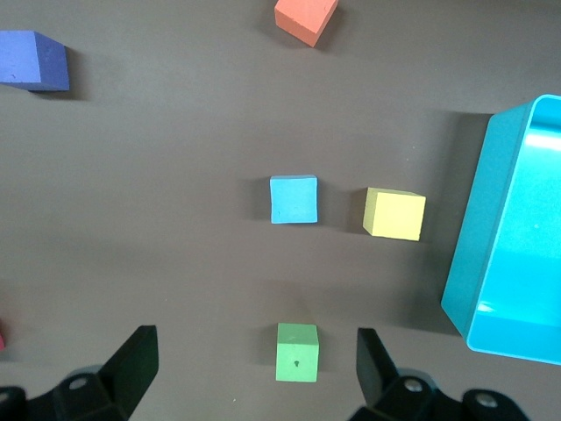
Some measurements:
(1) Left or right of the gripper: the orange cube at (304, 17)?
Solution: I'd say right.
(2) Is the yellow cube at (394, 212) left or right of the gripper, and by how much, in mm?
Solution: 161mm to the right to line up with the yellow cube at (394, 212).
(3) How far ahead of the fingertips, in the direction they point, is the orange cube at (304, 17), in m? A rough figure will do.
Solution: It's 0.28m.
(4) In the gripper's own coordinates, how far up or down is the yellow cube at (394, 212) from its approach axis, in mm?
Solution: For the arm to point straight at the yellow cube at (394, 212), its up/down shift in the gripper frame is 26mm up.
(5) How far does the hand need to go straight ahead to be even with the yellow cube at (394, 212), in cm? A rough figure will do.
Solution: The yellow cube at (394, 212) is 28cm ahead.
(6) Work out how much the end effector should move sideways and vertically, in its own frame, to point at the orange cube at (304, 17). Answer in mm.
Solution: The alignment correction needed for the orange cube at (304, 17) in gripper coordinates is 40mm to the right and 267mm up.
